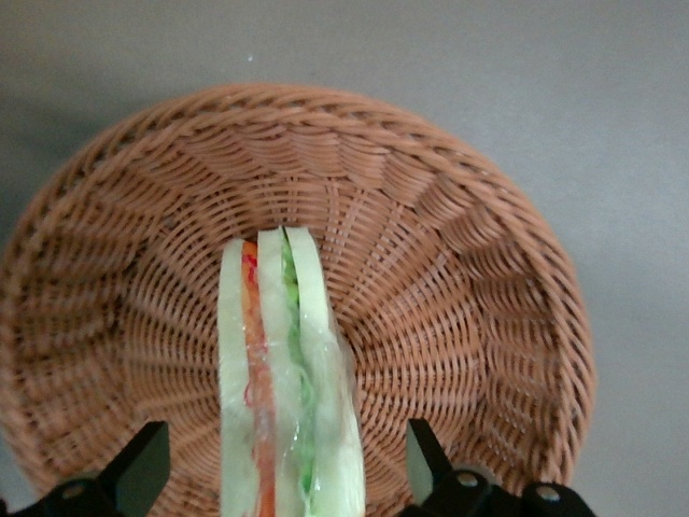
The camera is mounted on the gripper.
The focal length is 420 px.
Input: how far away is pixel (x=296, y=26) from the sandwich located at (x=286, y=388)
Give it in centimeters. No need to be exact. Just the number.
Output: 18
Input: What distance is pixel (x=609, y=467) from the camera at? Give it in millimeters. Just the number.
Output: 269
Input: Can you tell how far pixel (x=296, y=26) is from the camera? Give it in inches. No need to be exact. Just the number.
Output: 8
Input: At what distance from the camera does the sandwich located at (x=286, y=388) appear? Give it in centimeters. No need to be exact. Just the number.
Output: 17
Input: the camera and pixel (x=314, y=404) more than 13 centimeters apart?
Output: Yep.
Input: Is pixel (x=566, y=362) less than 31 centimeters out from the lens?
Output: Yep.
